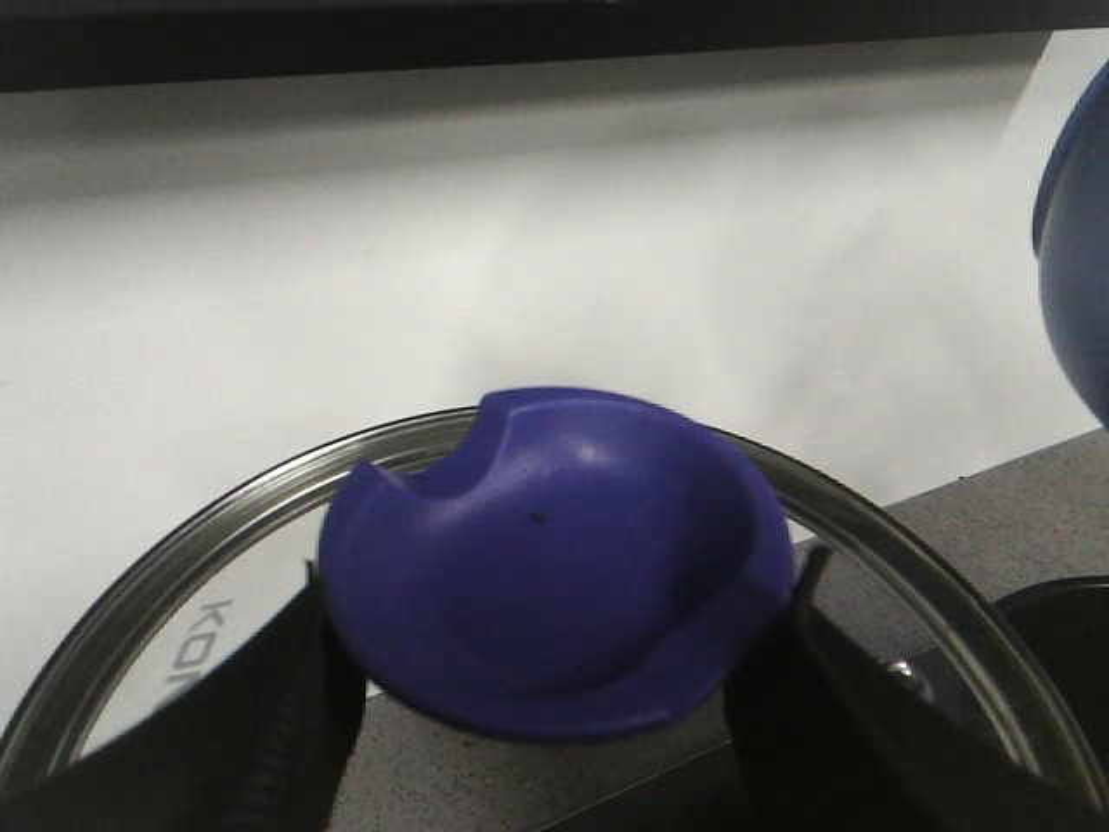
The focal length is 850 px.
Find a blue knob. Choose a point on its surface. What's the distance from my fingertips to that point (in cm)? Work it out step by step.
Where the fingertips would meet: at (552, 624), depth ≈ 11.6 cm
Blue knob: at (564, 581), depth ≈ 11.4 cm
Ahead = object depth - fingertip depth = 11.4 - 11.6 = -0.2 cm
Right of the fingertips ≈ 0.2 cm
Down from the fingertips ≈ -0.6 cm
Distance = sqrt(ahead^2 + right^2 + down^2) = sqrt((-0.2)^2 + 0.2^2 + (-0.6)^2) = 0.7 cm
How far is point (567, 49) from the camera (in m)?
0.26
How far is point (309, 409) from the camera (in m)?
0.34
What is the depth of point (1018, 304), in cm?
53.0
